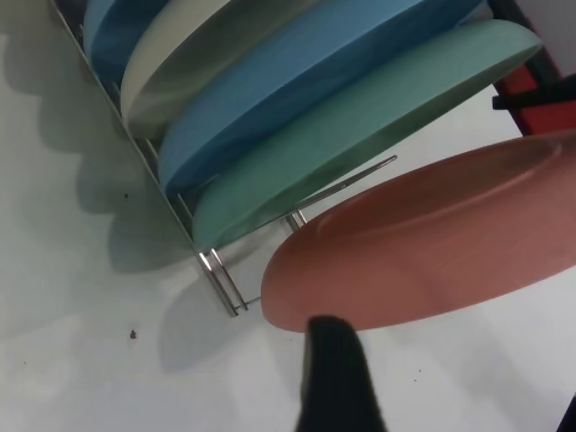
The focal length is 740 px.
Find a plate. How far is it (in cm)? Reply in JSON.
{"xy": [391, 11], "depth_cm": 28.5}
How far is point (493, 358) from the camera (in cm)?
58.0
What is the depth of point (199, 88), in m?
0.370
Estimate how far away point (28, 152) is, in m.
0.386
